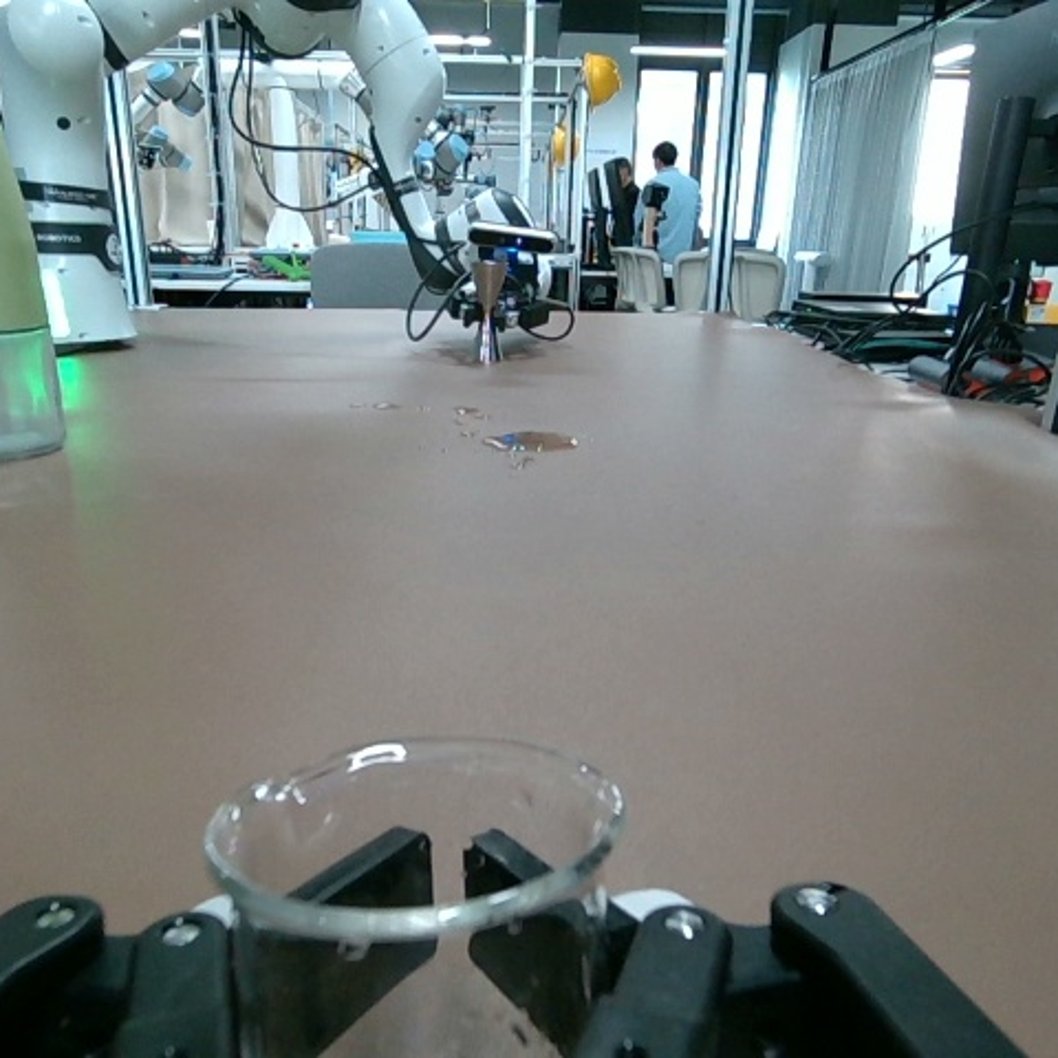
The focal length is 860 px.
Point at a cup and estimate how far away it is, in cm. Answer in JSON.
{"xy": [413, 882], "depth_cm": 13.1}
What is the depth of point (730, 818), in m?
0.232
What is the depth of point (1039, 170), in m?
1.080
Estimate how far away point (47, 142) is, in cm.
96.6
